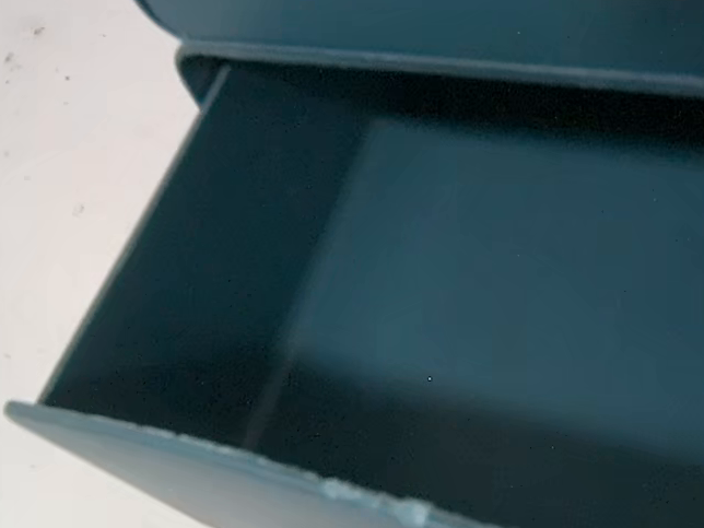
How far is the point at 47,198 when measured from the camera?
24.1 centimetres

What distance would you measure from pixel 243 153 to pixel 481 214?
5.6 cm

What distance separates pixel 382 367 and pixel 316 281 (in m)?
0.029

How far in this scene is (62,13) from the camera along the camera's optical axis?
290 millimetres

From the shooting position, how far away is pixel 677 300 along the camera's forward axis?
0.148 m

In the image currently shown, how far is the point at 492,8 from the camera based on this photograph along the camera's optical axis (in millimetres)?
101

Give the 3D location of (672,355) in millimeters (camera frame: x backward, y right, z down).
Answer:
(-144, 65, 17)

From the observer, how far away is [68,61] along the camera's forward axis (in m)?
0.274

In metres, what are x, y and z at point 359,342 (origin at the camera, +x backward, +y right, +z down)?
(-0.171, 0.002, 0.018)

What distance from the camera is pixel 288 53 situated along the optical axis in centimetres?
13.0

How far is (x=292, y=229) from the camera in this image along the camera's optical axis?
0.581 ft

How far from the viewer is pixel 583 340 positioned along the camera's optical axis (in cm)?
15.1

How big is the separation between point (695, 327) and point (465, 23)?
0.079 metres

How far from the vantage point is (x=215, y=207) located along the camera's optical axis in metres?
0.159

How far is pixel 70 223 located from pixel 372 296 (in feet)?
0.358

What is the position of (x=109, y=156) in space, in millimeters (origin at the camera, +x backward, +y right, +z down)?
(-241, -76, -31)

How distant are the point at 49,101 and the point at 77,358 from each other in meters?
0.156
